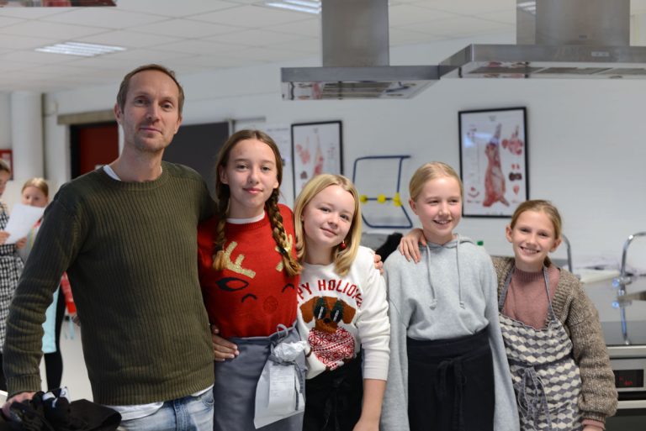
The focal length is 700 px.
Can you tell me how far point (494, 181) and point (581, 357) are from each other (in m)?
2.95

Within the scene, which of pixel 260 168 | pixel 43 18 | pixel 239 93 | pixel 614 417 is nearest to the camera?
pixel 260 168

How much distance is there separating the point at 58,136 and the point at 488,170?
517 cm

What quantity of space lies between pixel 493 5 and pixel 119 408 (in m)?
3.16

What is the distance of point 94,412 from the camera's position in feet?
4.59

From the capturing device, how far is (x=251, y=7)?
3865mm

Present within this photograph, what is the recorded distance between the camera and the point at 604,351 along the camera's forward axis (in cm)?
186

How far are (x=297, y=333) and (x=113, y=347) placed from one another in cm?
45

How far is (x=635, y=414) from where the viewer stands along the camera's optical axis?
86.7 inches

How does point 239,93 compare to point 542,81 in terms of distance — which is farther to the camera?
point 239,93

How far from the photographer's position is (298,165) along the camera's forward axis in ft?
19.3

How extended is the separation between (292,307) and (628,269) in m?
3.13

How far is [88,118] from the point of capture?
24.5ft

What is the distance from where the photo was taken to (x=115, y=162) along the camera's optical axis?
1.55 meters

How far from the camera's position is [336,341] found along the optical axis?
177 cm

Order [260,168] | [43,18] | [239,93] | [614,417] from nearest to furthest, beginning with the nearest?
[260,168]
[614,417]
[43,18]
[239,93]

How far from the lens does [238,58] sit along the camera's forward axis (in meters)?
5.67

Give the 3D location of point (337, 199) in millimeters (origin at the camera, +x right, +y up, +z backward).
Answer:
(37, 40, -1759)

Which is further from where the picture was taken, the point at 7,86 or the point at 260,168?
the point at 7,86

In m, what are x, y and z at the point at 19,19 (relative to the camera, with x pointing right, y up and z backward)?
(-1.79, 1.16, -4.15)

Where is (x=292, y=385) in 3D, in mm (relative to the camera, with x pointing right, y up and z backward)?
(-71, -394, -1636)

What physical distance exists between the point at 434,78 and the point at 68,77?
510 centimetres

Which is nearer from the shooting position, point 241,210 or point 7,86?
point 241,210
